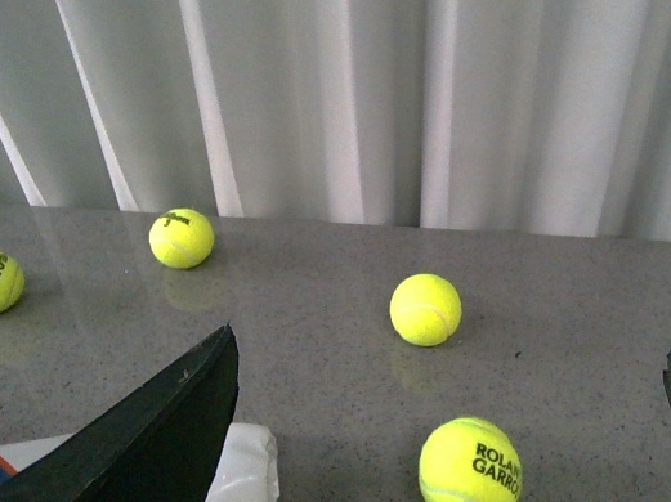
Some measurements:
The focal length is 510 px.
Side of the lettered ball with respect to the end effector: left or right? right
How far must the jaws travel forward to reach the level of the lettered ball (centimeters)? Roughly 12.4 cm.
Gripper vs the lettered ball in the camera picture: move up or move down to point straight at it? Direction: down.
